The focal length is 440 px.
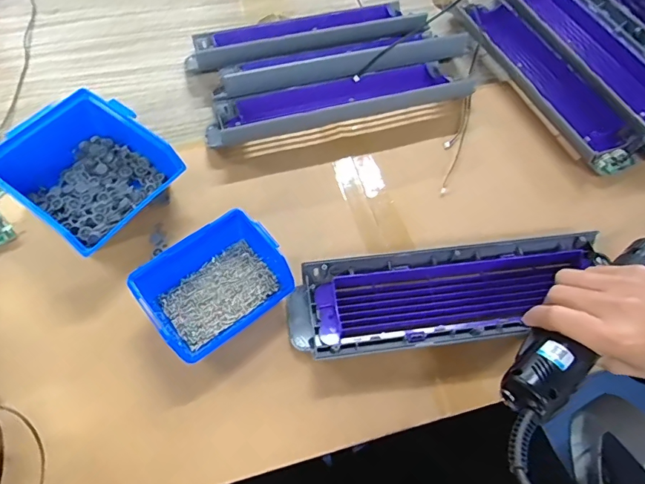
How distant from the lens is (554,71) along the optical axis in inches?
20.72

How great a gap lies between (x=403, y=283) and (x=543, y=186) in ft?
0.706

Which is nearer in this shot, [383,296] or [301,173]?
[383,296]

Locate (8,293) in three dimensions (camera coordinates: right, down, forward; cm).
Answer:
(-27.7, 4.5, 39.0)

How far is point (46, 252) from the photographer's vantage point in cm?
40.8

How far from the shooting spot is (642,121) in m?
0.452

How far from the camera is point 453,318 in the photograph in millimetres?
374

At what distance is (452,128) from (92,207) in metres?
0.389

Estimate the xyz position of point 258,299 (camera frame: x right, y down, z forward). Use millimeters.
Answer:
(-53, 48, 370)

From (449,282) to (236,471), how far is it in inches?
9.06

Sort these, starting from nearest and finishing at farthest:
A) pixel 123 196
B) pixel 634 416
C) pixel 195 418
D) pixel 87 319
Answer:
pixel 195 418 < pixel 87 319 < pixel 123 196 < pixel 634 416

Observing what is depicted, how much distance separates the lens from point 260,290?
0.374 meters

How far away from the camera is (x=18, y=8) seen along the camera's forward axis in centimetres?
58.0

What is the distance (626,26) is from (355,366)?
511mm

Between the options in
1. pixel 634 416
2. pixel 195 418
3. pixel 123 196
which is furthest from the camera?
pixel 634 416

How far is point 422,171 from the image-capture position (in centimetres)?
46.6

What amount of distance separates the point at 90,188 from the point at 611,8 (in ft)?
2.071

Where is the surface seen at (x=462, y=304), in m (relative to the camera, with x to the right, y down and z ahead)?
(0.121, 0.054, 0.383)

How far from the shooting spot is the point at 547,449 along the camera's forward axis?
55.4 centimetres

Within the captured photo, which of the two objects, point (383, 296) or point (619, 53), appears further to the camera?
point (619, 53)

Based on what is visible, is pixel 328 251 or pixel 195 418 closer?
pixel 195 418

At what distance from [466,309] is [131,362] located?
280 millimetres

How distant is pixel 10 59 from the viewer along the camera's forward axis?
53.8 centimetres
